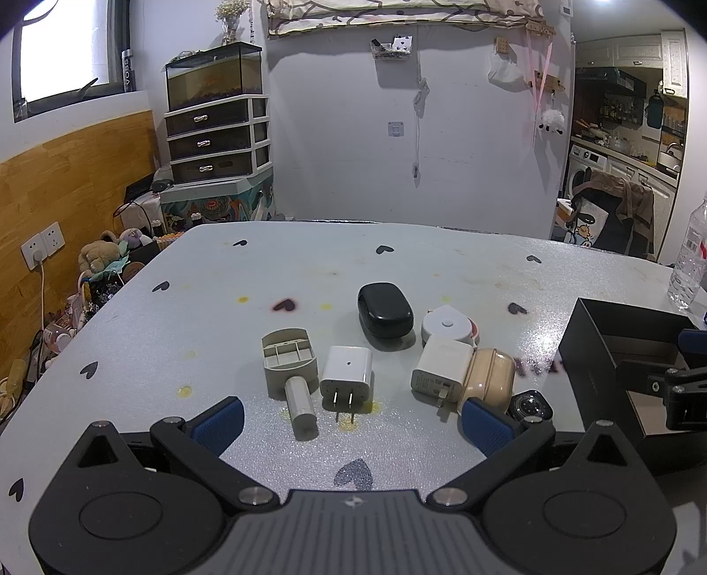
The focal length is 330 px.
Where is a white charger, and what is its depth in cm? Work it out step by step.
Position in the image: (344, 384)
Opposite edges: (344, 407), (347, 346)
Span in pixels = sqrt((347 - 344)^2 + (407 - 346)^2) = 61 px
Real span ≈ 5.4 cm
Distance = focal length * real span / span in pixels = 330 * 5.4 / 61 = 29.2 cm
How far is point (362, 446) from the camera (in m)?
0.243
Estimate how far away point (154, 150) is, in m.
1.088
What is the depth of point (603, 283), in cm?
43.3
